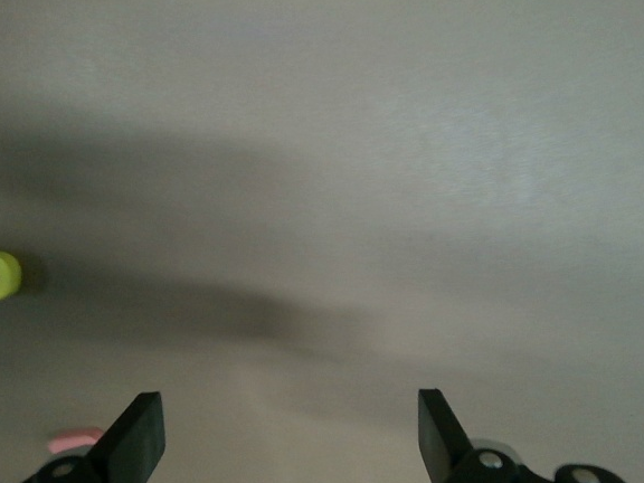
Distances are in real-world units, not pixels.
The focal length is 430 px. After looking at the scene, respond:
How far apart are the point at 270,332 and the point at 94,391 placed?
3.97 inches

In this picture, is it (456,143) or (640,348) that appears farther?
(640,348)

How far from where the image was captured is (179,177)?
211mm

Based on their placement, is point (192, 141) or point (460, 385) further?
point (460, 385)

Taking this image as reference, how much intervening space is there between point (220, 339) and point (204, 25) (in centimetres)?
15.5

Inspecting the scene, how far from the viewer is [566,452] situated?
24.8 centimetres

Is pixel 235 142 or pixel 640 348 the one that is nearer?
pixel 235 142

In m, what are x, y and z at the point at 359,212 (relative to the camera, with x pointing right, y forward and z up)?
(0.019, 0.218, 0.014)

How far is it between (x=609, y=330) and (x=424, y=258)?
11.3 centimetres

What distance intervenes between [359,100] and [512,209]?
3.78 inches

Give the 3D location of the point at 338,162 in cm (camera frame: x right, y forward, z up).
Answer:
(0.8, 21.3, 3.9)

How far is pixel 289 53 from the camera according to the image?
0.664 ft

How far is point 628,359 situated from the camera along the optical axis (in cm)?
24.0

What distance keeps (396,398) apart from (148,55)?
0.22 meters

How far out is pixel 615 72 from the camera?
0.690 feet

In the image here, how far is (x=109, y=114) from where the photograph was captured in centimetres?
20.4

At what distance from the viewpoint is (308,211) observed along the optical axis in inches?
8.54

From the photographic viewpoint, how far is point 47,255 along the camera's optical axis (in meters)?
0.22

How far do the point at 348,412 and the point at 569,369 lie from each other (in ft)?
0.41

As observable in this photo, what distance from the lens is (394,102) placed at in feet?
0.68

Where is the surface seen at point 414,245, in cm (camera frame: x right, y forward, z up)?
(4.7, 22.3, -0.2)
